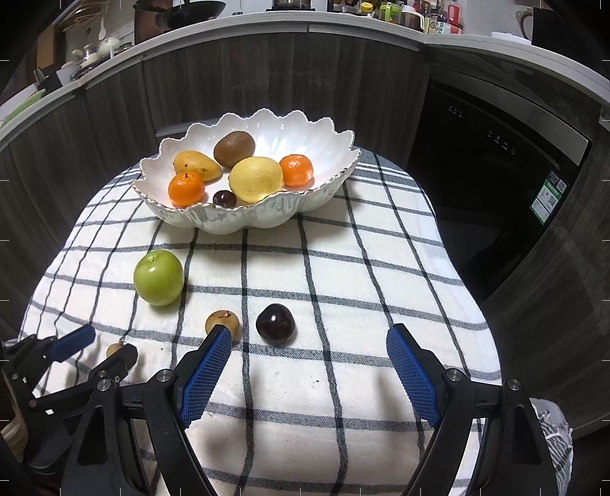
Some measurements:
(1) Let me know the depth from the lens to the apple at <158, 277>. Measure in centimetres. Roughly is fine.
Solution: 16 centimeters.
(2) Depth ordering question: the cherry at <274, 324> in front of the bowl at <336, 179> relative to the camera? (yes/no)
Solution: Yes.
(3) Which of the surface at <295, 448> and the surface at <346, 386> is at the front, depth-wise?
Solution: The surface at <295, 448>.
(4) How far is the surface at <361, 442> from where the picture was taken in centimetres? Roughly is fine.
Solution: 12 centimeters.
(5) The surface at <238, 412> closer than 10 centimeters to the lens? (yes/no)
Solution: No.
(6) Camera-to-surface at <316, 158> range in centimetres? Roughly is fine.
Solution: 32 centimeters.
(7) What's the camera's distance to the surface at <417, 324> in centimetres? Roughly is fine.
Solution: 18 centimeters.
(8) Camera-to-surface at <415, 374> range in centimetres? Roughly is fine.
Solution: 8 centimeters.
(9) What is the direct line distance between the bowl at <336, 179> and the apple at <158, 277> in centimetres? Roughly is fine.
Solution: 17 centimeters.
